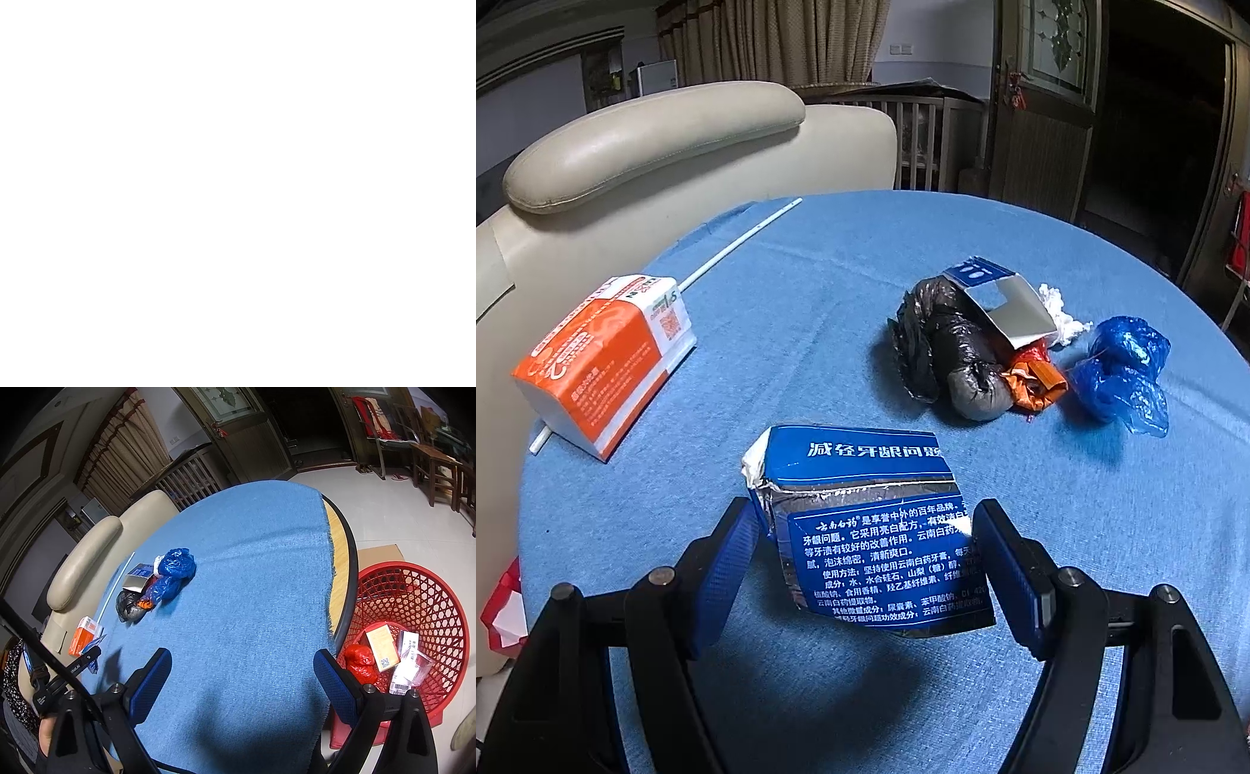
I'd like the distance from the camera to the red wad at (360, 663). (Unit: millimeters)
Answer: About 231 millimeters.
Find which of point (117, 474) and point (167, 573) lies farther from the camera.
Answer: Point (117, 474).
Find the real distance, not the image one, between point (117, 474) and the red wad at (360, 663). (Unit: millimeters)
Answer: About 4162 millimeters.
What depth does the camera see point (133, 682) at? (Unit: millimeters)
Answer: About 71 millimeters.
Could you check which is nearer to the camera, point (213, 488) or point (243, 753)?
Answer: Point (243, 753).
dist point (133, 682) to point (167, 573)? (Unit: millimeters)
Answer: About 264 millimeters.
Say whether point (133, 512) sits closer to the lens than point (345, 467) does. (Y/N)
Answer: Y.
